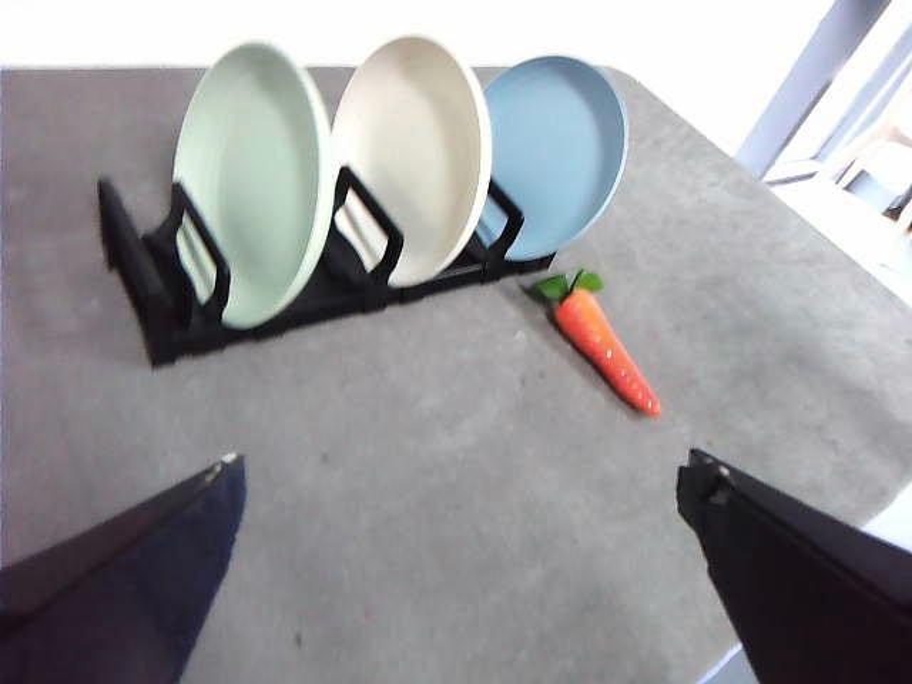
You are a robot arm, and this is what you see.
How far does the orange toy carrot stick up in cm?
Roughly 3.9 cm
